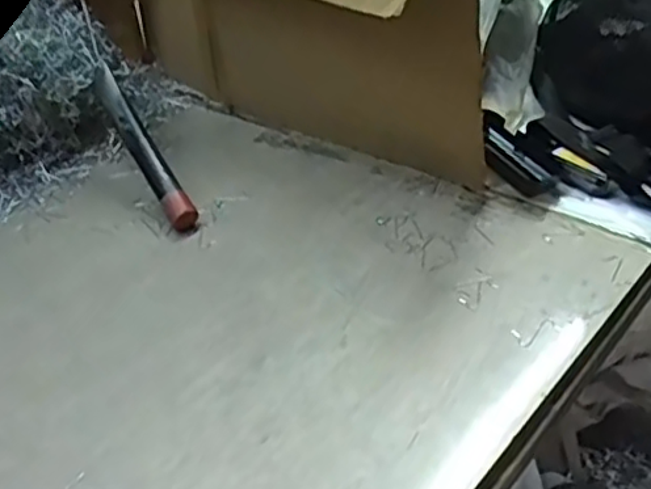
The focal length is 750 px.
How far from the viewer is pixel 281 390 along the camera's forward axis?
0.52 meters

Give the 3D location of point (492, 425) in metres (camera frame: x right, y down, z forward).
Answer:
(0.108, 0.117, 0.483)

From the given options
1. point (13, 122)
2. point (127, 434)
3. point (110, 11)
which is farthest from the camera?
point (110, 11)

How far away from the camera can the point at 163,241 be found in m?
0.69

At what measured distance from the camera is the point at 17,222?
0.74 metres

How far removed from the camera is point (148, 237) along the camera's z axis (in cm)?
69.1

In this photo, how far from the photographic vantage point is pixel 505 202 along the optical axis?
68.3 cm

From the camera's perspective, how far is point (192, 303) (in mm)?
606

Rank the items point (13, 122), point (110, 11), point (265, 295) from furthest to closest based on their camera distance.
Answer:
point (110, 11) → point (13, 122) → point (265, 295)

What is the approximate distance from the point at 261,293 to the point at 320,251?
0.07 metres

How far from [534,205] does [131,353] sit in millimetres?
374

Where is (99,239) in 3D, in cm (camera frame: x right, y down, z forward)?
(-21.2, -0.5, 69.6)

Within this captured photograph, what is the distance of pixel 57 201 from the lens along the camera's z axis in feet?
2.50

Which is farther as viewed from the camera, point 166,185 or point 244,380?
point 166,185

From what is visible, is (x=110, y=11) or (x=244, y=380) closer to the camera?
(x=244, y=380)

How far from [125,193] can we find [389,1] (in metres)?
0.35

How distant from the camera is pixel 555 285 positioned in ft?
1.90

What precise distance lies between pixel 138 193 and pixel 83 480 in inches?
13.68

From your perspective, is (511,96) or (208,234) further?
(511,96)

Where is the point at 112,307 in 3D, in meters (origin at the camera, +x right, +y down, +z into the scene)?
(-0.178, 0.053, 0.620)

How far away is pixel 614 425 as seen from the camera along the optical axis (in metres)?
0.72

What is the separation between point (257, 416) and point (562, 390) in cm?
20.9

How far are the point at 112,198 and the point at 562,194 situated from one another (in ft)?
1.44
